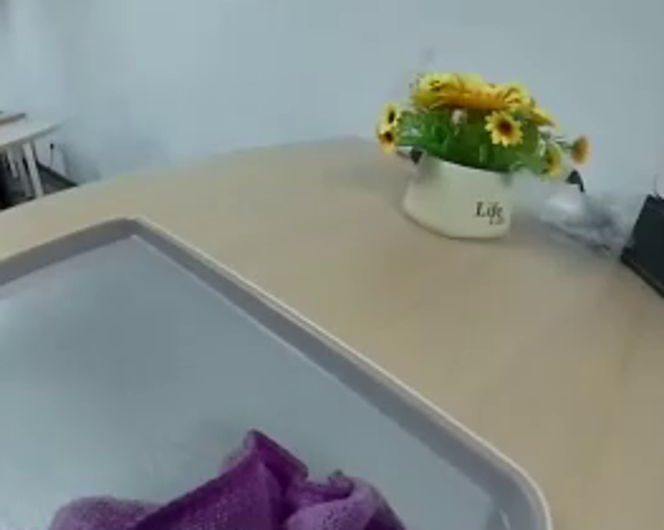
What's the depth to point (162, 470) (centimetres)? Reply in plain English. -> That's 13 cm.
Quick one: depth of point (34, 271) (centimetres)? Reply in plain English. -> I'd say 27 cm.
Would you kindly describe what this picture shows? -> A crumpled purple cloth lies in a grey tray on a light wooden table, with a white pot of yellow flowers standing near a pale wall.
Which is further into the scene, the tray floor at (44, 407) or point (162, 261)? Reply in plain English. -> Point (162, 261), I'd say.
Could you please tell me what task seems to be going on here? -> Possibly handling or folding a cloth
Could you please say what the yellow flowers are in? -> A white pot with lettering
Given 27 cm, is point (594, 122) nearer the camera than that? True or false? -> false
